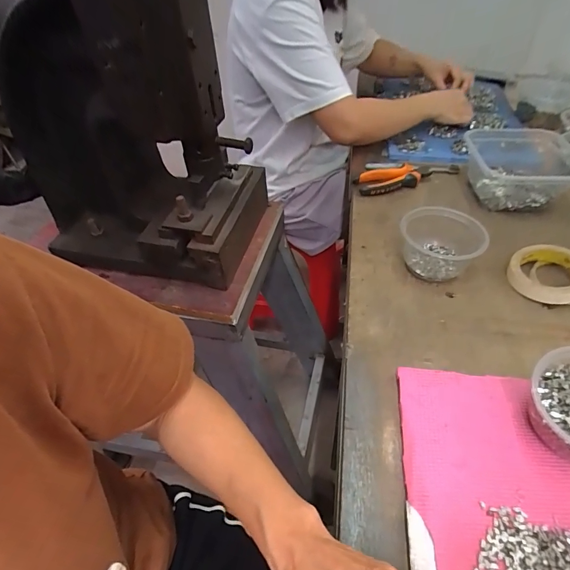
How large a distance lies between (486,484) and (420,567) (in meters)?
0.097

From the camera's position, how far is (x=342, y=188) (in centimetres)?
95.4

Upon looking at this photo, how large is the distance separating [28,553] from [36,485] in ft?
0.122

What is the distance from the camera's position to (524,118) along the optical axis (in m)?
0.842

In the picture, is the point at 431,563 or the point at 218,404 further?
the point at 218,404

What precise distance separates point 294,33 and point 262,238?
1.160ft

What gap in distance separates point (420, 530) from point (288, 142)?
30.73 inches

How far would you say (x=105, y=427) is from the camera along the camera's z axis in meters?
0.285

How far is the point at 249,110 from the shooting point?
2.797 ft

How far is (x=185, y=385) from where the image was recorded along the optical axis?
1.136ft

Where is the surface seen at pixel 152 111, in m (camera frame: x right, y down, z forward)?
(-0.152, -0.200, 0.452)

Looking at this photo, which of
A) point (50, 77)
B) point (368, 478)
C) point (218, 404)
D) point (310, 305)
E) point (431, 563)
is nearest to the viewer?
point (431, 563)

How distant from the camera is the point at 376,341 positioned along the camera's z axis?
17.57 inches

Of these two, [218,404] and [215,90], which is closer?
[218,404]

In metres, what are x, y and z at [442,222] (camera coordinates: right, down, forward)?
(0.234, -0.091, 0.537)

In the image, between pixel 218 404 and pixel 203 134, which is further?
pixel 203 134

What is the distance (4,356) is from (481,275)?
53.2 cm

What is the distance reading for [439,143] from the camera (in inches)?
30.31

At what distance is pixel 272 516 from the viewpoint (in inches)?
10.90

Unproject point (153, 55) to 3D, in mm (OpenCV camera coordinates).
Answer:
(-134, -236, 408)

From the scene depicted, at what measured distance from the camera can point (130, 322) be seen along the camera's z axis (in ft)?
0.989

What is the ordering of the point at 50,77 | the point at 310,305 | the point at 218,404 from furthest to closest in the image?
the point at 310,305
the point at 50,77
the point at 218,404

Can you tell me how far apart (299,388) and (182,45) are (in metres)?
0.988
